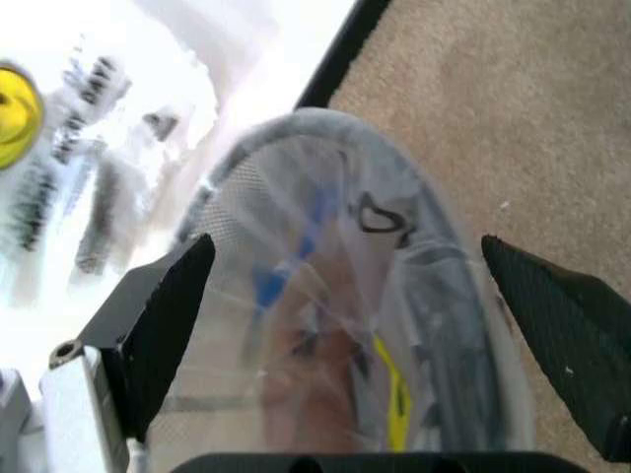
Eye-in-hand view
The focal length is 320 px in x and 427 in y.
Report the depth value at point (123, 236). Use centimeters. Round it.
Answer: Around 42 centimeters.
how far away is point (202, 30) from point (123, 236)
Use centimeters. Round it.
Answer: Around 23 centimeters.
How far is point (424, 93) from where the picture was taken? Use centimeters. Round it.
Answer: Around 43 centimeters.
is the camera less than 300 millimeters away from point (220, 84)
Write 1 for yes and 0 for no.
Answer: 0
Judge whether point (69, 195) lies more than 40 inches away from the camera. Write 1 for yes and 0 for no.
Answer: 0
